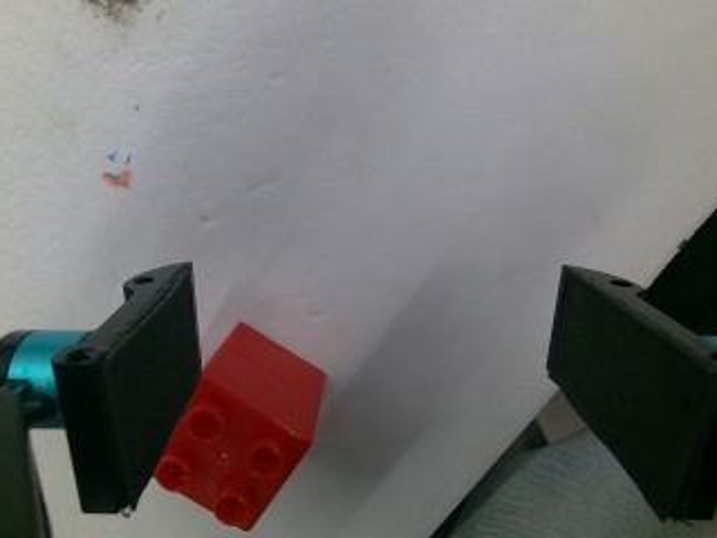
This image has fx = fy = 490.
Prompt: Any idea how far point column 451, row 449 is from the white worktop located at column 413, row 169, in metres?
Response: 0.085

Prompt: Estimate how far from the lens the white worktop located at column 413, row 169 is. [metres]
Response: 0.134

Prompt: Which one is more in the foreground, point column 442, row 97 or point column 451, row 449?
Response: point column 442, row 97

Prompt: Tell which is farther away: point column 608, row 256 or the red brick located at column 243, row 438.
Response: point column 608, row 256

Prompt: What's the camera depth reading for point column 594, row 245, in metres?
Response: 0.136

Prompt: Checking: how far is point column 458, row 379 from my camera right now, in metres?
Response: 0.146

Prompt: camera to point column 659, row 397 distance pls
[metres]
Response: 0.075

